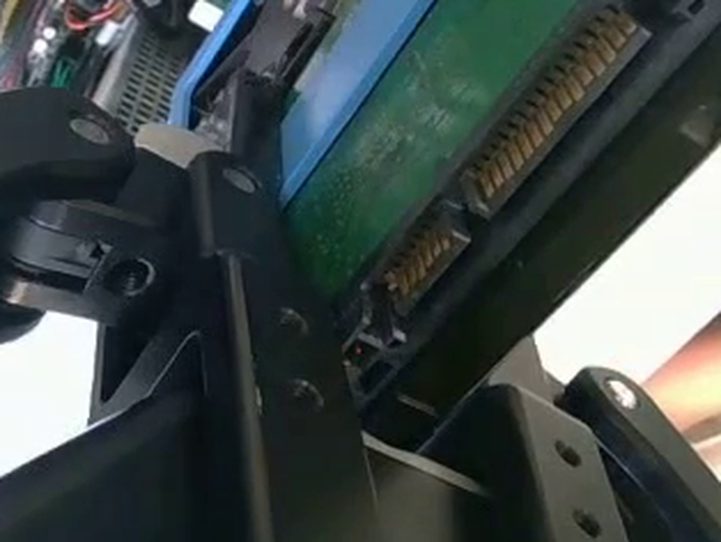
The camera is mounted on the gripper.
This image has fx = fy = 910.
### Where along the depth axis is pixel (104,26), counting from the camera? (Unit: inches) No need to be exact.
Approximately 14in.

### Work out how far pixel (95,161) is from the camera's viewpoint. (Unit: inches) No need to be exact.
It's 4in away.

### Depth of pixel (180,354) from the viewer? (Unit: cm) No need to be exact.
Around 9cm.

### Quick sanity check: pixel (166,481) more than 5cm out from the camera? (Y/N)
Y

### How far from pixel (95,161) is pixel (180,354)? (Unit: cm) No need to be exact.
Somewhere around 3cm.

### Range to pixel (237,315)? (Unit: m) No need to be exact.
Its depth is about 0.09m.

